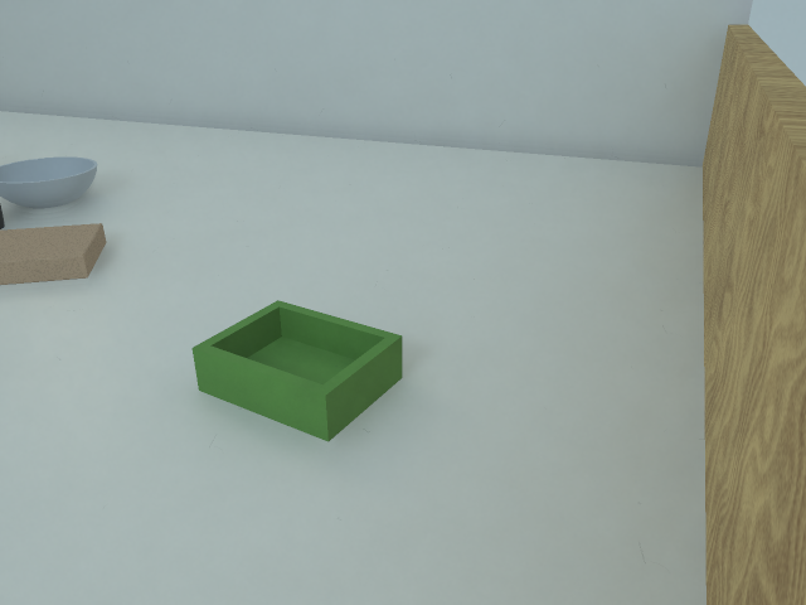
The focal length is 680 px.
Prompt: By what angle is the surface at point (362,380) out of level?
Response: 90°

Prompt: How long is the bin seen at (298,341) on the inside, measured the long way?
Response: 76 millimeters

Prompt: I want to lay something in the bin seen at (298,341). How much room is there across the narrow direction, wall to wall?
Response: 56 millimeters

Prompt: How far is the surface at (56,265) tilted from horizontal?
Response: 89°

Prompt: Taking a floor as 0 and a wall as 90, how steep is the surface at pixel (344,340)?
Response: 90°

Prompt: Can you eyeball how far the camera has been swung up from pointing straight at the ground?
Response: 65°

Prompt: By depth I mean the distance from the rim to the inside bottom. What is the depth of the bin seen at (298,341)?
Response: 20 millimeters

